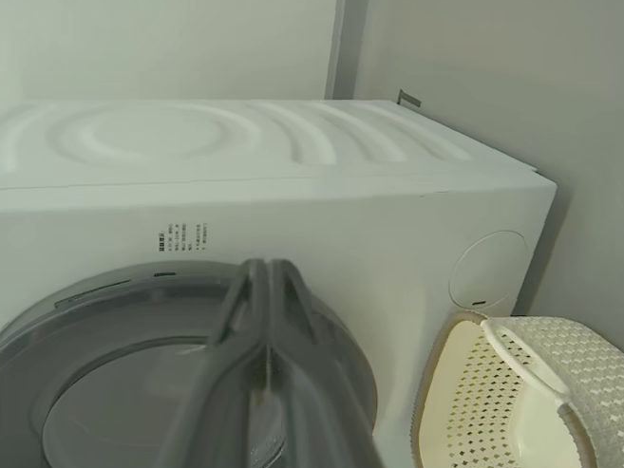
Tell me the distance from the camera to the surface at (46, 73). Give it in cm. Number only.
74.7
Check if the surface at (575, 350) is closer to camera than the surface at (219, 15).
Yes
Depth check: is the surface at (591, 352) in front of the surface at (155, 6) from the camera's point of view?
Yes
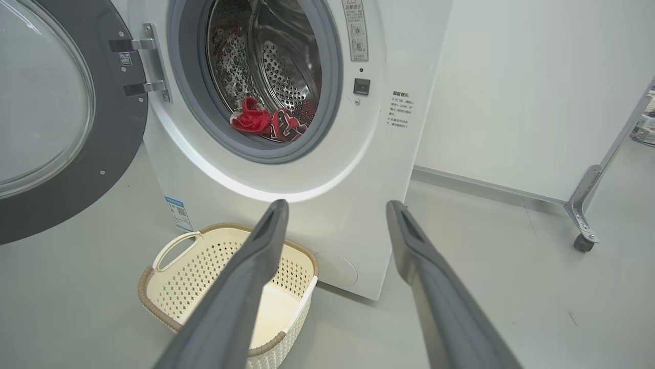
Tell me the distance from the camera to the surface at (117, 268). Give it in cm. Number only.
59.0
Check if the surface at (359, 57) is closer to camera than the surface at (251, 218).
Yes
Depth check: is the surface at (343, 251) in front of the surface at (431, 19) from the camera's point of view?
No
